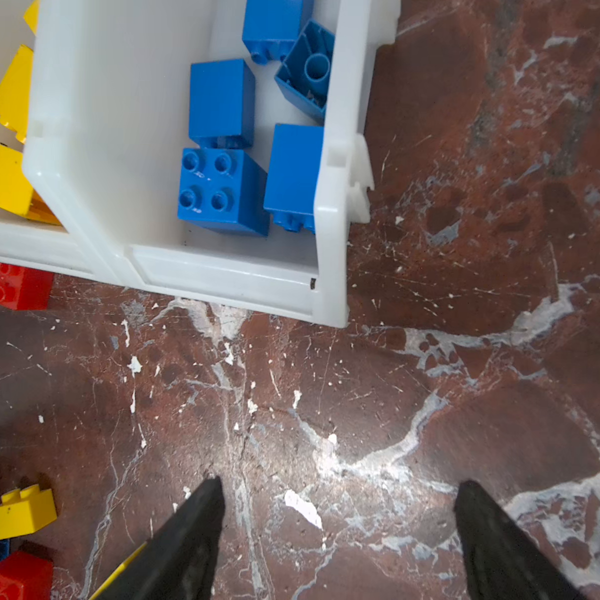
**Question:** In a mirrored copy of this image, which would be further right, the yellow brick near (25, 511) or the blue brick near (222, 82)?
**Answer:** The yellow brick.

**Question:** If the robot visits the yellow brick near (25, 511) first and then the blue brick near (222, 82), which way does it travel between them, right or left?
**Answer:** Right.

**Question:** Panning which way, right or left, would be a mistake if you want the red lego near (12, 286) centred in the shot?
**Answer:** Right.

